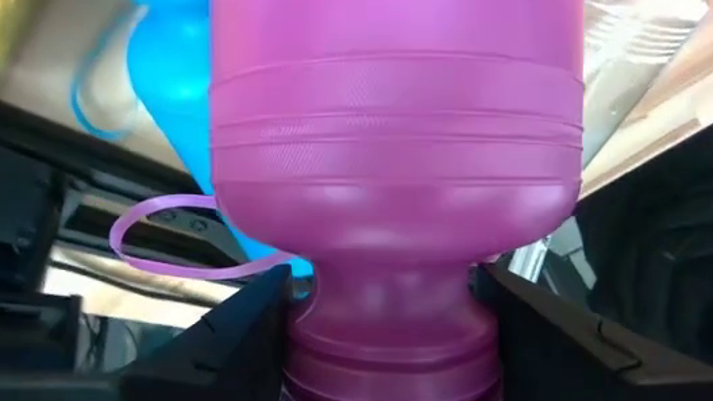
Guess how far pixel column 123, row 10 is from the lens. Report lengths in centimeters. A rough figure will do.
Its depth is about 17 cm.
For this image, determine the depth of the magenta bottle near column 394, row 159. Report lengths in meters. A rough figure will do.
The camera is 0.07 m from the magenta bottle near column 394, row 159.
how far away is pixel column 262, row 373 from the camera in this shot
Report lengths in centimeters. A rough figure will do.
Depth: 8 cm.
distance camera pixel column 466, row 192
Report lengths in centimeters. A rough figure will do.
The camera is 7 cm from pixel column 466, row 192.
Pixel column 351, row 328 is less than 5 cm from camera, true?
no
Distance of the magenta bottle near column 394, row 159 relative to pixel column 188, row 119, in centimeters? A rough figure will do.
I'd say 11 cm.
